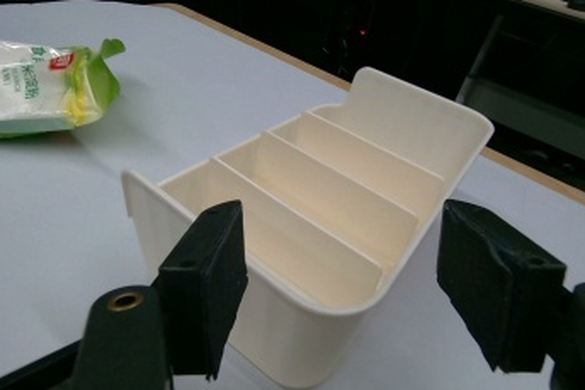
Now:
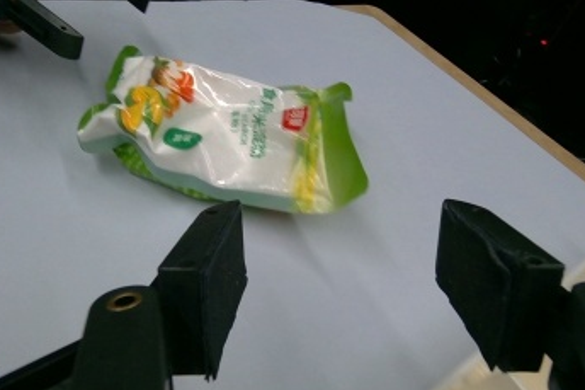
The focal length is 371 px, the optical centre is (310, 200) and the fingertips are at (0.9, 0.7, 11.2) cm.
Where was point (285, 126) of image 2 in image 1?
[51, 68]
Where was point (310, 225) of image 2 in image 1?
[95, 143]
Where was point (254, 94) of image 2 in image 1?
[24, 53]
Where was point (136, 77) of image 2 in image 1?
out of view
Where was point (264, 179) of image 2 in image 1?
[37, 109]
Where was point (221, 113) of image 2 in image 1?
out of view
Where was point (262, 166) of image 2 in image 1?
[36, 101]
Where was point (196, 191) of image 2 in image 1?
out of view
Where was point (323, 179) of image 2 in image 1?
[91, 98]
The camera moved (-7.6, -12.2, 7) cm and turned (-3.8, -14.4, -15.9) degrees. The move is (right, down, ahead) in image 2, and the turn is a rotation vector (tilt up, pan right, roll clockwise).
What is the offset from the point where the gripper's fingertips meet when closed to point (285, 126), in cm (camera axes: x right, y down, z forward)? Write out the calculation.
Match in image 1: (51, 68)
Lens distortion: small
With the camera's turn undone = (51, 68) rotated by (3.8, 14.4, 15.9) degrees = (208, 8)
Shift in y = 8 - 126 = -118 px
Pixels from centre = 8 - 200 = -192 px
Depth = (focal length * move down - pixels from centre * move ahead) / shift = (371 * (-12.2) - (-192) * 7) / (-118) = (-4526.2 - (-1344)) / (-118) = -3182.2 / (-118) = 27.0 cm
Right of the camera = (x - centre x) * depth / focal length = (285 - 310) * 27.0 / 371 = -1.8 cm
Down from the camera = (y - centre y) * depth / focal length = (126 - 200) * 27.0 / 371 = -5.4 cm
From the fingertips = (right, down, depth) - fingertips = (-1.8, -5.4, 27.0) - (0.9, 0.7, 11.2) = (-2.7, -6.1, 15.8) cm
Between the fingers? no
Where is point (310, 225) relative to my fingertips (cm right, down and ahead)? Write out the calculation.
Match in image 1: (95, 143)
Lens distortion: small
With the camera's turn undone = (95, 143) rotated by (3.8, 14.4, 15.9) degrees = (227, 84)
Shift in y = 84 - 225 = -141 px
Pixels from centre = 84 - 200 = -116 px
Depth = (focal length * move down - pixels from centre * move ahead) / shift = (371 * (-12.2) - (-116) * 7) / (-141) = (-4526.2 - (-812)) / (-141) = -3714.2 / (-141) = 26.3 cm
Right of the camera = (x - centre x) * depth / focal length = (310 - 310) * 26.3 / 371 = 0.0 cm
Down from the camera = (y - centre y) * depth / focal length = (225 - 200) * 26.3 / 371 = 1.8 cm
From the fingertips = (right, down, depth) - fingertips = (0.0, 1.8, 26.3) - (0.9, 0.7, 11.2) = (-0.9, 1.1, 15.1) cm
Between the fingers? no
